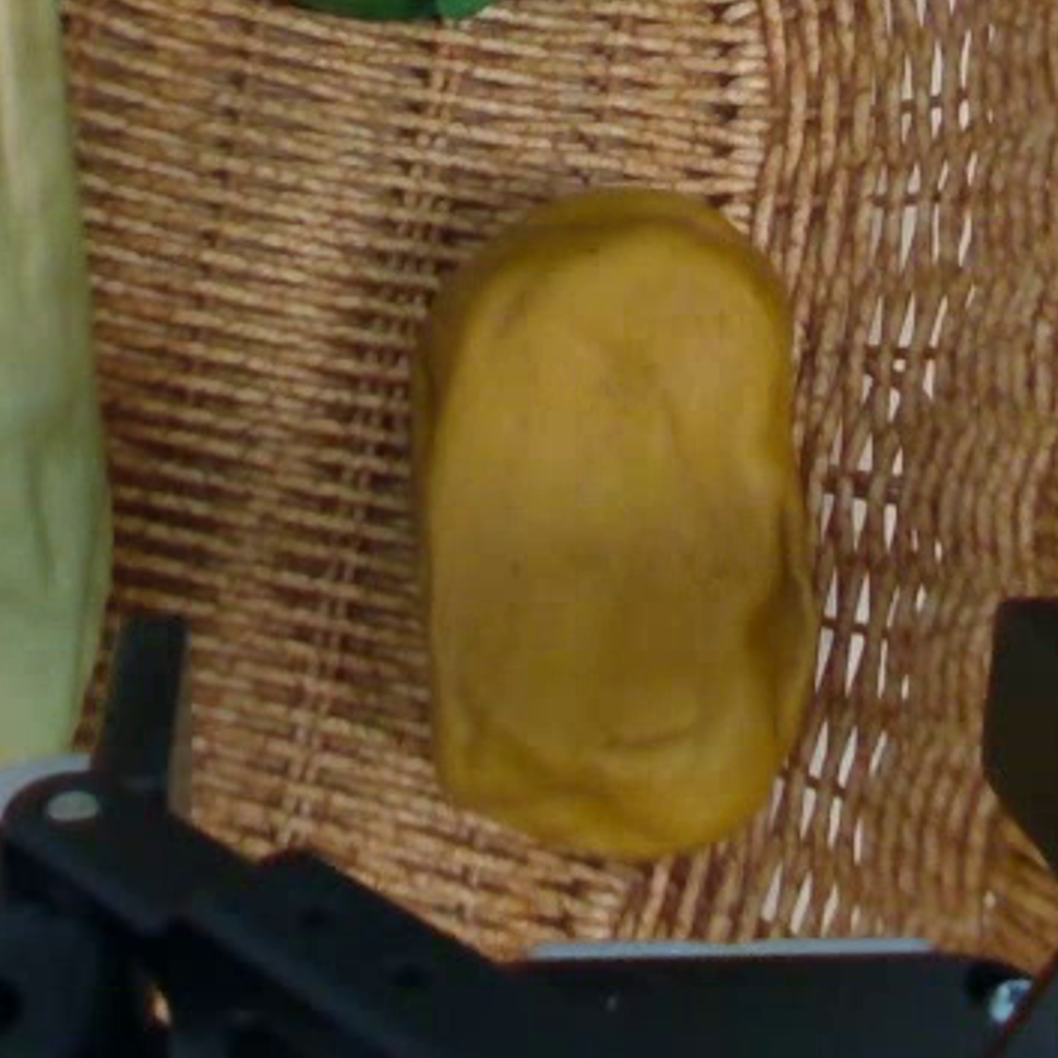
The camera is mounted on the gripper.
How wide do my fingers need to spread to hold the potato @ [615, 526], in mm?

approximately 51mm

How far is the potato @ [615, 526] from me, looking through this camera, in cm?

approximately 23.7cm

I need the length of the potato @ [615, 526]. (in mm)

approximately 92mm

